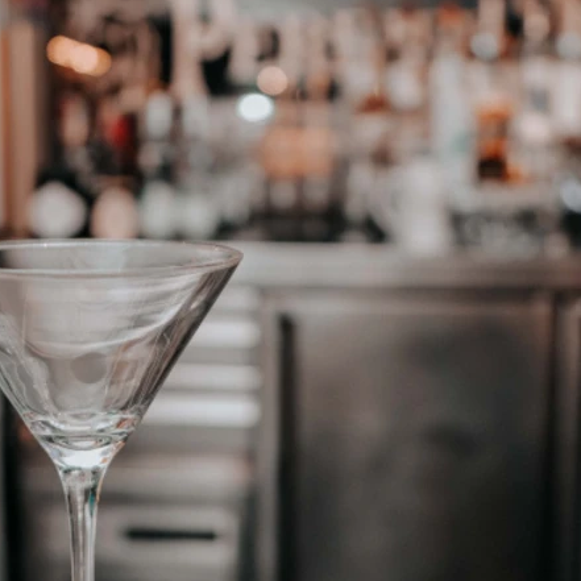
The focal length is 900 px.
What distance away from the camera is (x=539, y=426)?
7.45ft

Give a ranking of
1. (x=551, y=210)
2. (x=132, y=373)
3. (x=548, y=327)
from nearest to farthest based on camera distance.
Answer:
(x=132, y=373) < (x=548, y=327) < (x=551, y=210)

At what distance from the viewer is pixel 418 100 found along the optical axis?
283 cm

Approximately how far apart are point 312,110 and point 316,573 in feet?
4.62

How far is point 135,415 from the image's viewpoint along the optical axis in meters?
0.51

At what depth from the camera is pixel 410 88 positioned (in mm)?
2831

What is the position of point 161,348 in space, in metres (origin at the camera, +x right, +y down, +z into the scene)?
(-0.07, 0.03, 0.51)

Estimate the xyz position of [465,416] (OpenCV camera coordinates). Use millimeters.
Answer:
(432, 311, 2271)

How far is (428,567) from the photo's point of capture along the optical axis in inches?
90.2

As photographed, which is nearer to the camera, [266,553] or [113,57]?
[266,553]

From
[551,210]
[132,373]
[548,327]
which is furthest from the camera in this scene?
[551,210]

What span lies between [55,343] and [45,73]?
2.48 metres

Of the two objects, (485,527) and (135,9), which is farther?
(135,9)

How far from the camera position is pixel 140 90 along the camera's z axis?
2.87 meters

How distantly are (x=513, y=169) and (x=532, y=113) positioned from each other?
193mm

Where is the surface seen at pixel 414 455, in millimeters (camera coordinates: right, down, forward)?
(306, 408, 2279)

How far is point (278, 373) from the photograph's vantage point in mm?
2284

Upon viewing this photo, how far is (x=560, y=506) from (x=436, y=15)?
1531 millimetres

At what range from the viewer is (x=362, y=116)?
9.34ft

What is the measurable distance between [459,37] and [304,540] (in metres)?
1.60

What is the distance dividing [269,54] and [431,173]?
75cm

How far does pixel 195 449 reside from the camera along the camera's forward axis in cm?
235

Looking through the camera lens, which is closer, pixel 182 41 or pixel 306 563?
pixel 306 563
